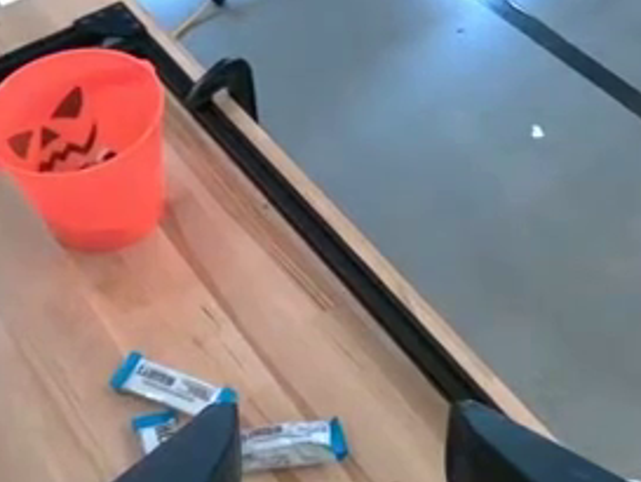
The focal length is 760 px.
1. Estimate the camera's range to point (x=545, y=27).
2260 mm
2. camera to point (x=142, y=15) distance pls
840 mm
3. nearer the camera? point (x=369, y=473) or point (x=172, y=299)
Point (x=369, y=473)
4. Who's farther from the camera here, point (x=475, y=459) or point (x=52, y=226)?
Point (x=52, y=226)
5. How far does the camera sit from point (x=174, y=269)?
653 mm
